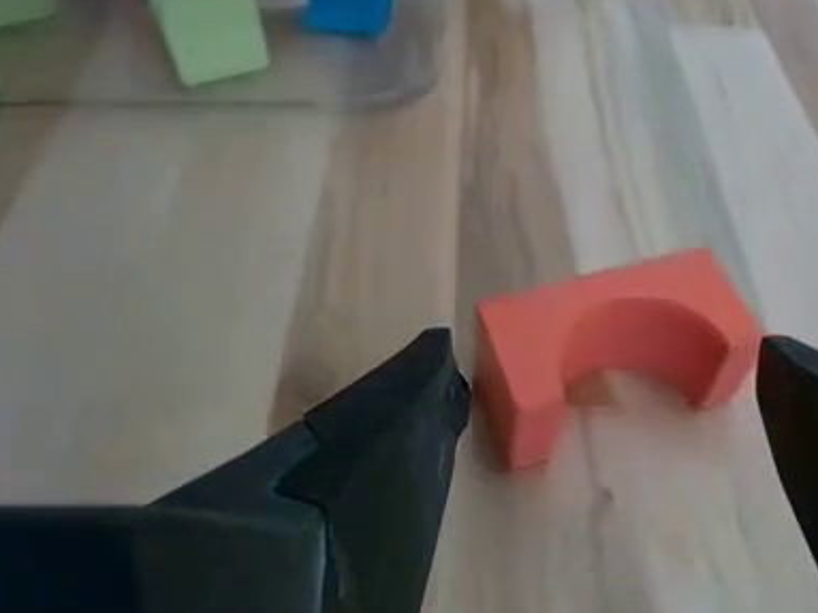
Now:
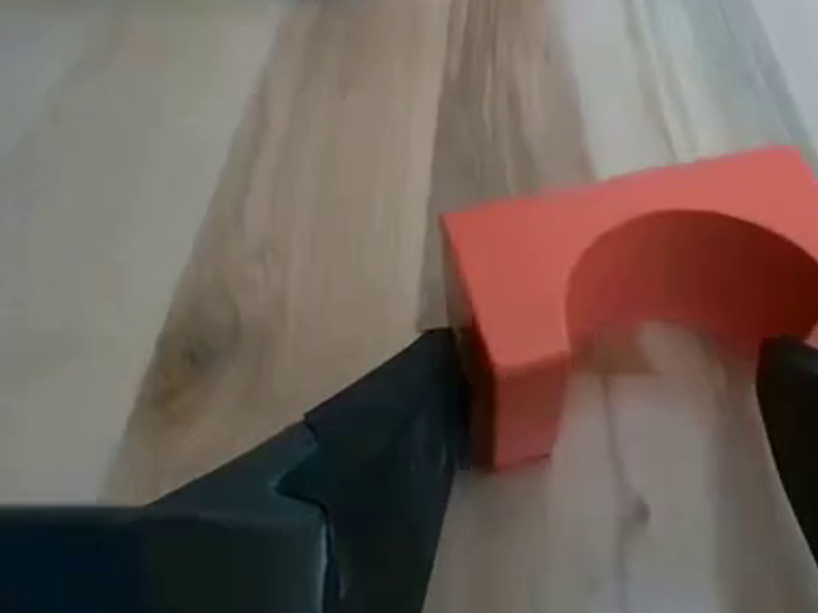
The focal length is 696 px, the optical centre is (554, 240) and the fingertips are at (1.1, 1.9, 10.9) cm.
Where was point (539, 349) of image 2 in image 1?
[544, 395]
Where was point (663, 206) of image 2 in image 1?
[623, 295]
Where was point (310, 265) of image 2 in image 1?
[376, 335]
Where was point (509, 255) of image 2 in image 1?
[523, 335]
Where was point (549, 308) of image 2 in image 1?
[550, 367]
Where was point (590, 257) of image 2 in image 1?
[575, 331]
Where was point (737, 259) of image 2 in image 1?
[670, 330]
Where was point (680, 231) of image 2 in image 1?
[634, 312]
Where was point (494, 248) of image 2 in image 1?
[513, 331]
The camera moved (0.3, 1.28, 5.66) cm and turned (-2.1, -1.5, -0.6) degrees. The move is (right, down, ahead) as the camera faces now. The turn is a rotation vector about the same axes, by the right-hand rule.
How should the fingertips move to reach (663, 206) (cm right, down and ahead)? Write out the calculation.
In image 1: (623, 295)
Lens distortion: small
Without the rotation = (623, 295) rotated by (2.1, 1.5, 0.6) degrees = (641, 270)
Parallax in y = 270 - 206 = 64 px
Pixels from centre = 270 - 240 = 30 px
Depth = (focal length * move down - pixels from centre * move ahead) / parallax = (696 * 1.28 - 30 * 5.66) / 64 = (890.88 - 169.8) / 64 = 721.08 / 64 = 11.3 cm
Right of the camera = (x - centre x) * depth / focal length = (663 - 554) * 11.3 / 696 = 1.8 cm
Down from the camera = (y - centre y) * depth / focal length = (206 - 240) * 11.3 / 696 = -0.6 cm
Offset = (right, down, depth) - fingertips = (1.8, -0.6, 11.3) - (1.1, 1.9, 10.9) = (0.7, -2.5, 0.4) cm
Between the fingers? no
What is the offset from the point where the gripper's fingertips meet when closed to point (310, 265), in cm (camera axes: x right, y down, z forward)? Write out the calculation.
In image 1: (376, 335)
Lens distortion: small
Without the rotation = (376, 335) rotated by (2.1, 1.5, 0.6) degrees = (395, 307)
Parallax in x = 395 - 310 = 85 px
Pixels from centre = 395 - 554 = -159 px
Depth = (focal length * move right - pixels from centre * move ahead) / parallax = (696 * 0.3 - (-159) * 5.66) / 85 = (208.8 - (-899.94)) / 85 = 1108.74 / 85 = 13.0 cm
Right of the camera = (x - centre x) * depth / focal length = (310 - 554) * 13.0 / 696 = -4.6 cm
Down from the camera = (y - centre y) * depth / focal length = (265 - 240) * 13.0 / 696 = 0.5 cm
Offset = (right, down, depth) - fingertips = (-4.6, 0.5, 13.0) - (1.1, 1.9, 10.9) = (-5.7, -1.4, 2.1) cm
Between the fingers? no
